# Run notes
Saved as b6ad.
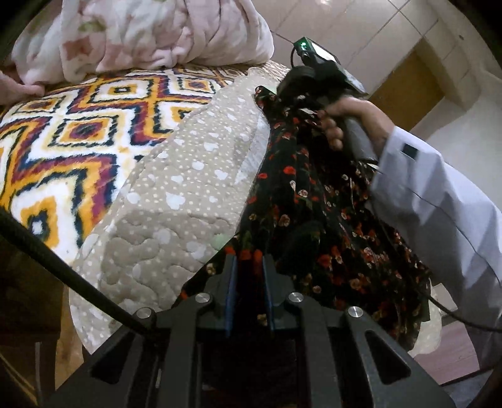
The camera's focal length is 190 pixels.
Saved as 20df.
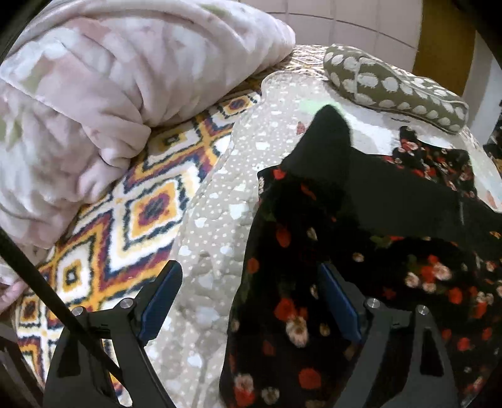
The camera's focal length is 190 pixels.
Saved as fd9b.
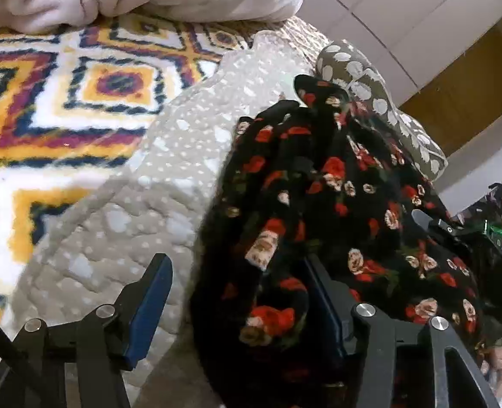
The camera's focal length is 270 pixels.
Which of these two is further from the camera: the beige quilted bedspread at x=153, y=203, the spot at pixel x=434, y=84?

From the camera's viewpoint, the farther of the beige quilted bedspread at x=153, y=203 and the spot at pixel x=434, y=84 is the spot at pixel x=434, y=84.

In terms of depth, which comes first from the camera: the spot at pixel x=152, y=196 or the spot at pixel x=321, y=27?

In the comparison between the spot at pixel x=152, y=196 and the spot at pixel x=321, y=27, the closer to the camera is the spot at pixel x=152, y=196.

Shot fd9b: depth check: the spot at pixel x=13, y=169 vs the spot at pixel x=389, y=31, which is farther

Between the spot at pixel x=13, y=169 and the spot at pixel x=389, y=31, the one lying at greater depth is the spot at pixel x=389, y=31.

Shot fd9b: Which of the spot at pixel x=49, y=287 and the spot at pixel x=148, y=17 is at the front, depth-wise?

Between the spot at pixel x=49, y=287 and the spot at pixel x=148, y=17, the one closer to the camera is the spot at pixel x=49, y=287.

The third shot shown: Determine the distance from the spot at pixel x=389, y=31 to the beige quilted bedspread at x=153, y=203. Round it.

Measured point to point, the spot at pixel x=389, y=31 and the beige quilted bedspread at x=153, y=203 are 224 centimetres apart.

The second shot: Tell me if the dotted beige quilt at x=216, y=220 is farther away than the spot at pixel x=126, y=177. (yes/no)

no

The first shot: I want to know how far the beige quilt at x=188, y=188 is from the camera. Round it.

Measured from the camera, the beige quilt at x=188, y=188 is 17 centimetres away.

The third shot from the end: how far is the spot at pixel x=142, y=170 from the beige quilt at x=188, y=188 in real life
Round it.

Straight-line distance, the beige quilt at x=188, y=188 to the spot at pixel x=142, y=170: 5 centimetres.

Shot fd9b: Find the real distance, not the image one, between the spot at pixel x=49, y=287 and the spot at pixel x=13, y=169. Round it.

The direct distance between the spot at pixel x=49, y=287 and the spot at pixel x=13, y=169 works out to 7 centimetres.

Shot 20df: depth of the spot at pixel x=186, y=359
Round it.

From where the picture was taken, the spot at pixel x=186, y=359 is about 11 centimetres away.

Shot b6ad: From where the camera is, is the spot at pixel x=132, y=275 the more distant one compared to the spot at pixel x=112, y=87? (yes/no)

no

